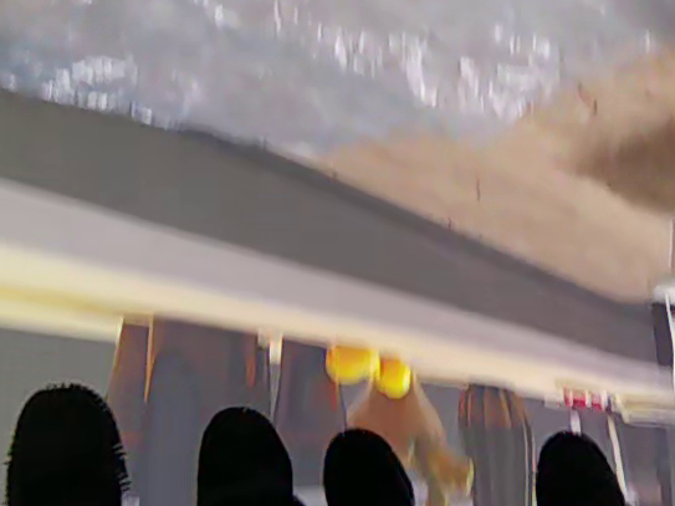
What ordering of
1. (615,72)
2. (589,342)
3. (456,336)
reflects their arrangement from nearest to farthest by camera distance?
(615,72) < (456,336) < (589,342)

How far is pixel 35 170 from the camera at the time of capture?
384 mm

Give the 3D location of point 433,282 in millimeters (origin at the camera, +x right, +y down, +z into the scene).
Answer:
(93, 29, 639)

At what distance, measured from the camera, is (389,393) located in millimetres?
568

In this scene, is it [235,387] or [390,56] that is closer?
[390,56]

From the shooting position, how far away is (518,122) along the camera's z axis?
404 millimetres

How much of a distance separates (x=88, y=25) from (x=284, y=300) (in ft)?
0.733

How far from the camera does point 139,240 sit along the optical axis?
42.0 centimetres

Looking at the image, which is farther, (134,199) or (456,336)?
(456,336)

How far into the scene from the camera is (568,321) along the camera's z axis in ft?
2.642

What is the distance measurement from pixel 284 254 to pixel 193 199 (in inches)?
3.22

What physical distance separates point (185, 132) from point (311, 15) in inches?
6.47

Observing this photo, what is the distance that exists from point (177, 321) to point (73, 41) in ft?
0.541

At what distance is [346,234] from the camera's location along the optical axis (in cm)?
56.5

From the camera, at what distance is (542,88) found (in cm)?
36.1

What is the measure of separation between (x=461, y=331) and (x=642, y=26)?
40.0 centimetres

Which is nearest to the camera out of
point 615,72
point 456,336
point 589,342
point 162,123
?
point 615,72

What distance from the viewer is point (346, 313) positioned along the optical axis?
54.5 cm

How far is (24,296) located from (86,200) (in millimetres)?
66

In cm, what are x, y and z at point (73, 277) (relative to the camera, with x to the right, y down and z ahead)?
(-14.0, 1.4, 38.4)

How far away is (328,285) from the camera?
1.763 feet

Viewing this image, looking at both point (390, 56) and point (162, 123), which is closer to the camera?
point (390, 56)

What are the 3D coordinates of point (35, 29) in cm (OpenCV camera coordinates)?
(-14.6, -10.9, 35.6)
